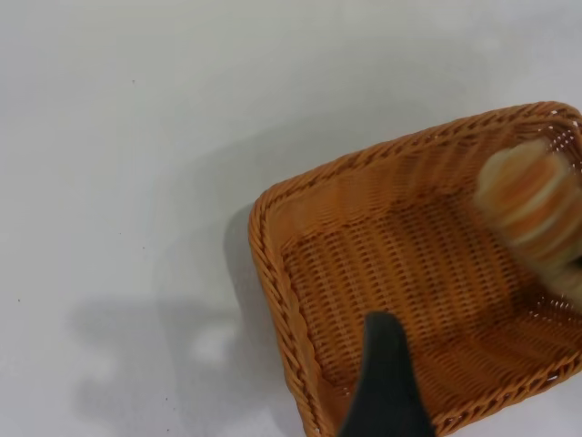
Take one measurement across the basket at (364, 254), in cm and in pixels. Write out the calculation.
True span ≈ 21.3 cm
Edges: (403, 137), (479, 419)
Span in the image = √((479 - 403)² + (419 - 137)²) = 292 px
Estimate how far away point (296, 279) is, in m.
0.465
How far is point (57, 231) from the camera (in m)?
0.446
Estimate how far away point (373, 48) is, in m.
0.535
